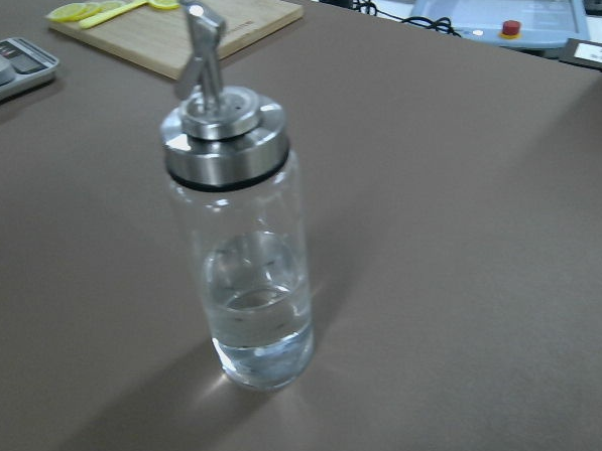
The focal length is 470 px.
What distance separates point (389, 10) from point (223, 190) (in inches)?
31.79

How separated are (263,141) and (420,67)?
0.428 meters

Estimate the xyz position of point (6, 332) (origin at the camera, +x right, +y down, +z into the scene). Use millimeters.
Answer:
(-200, 73, 316)

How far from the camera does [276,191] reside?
20.8 cm

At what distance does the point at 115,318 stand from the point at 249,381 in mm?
110

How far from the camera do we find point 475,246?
351mm

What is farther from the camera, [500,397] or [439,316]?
[439,316]

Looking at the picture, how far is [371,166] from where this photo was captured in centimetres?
42.6

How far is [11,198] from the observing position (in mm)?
418

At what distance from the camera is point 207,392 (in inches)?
10.98

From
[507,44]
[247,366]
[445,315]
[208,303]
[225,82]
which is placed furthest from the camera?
[507,44]

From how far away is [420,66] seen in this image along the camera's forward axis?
556 millimetres

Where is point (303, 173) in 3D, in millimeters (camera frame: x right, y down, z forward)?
(2, -47, 423)

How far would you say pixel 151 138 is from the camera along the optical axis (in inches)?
18.79

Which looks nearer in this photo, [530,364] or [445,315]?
[530,364]

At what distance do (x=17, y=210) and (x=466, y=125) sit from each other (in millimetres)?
426

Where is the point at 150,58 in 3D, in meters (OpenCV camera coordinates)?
(-0.185, -0.206, 0.573)

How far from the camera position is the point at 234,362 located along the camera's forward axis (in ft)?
0.875

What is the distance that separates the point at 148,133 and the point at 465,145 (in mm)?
318

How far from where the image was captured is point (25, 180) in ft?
1.432

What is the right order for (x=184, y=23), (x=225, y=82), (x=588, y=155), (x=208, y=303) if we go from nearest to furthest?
(x=208, y=303) → (x=588, y=155) → (x=225, y=82) → (x=184, y=23)

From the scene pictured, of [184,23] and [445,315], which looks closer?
[445,315]

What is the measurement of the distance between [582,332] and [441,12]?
72.5 centimetres
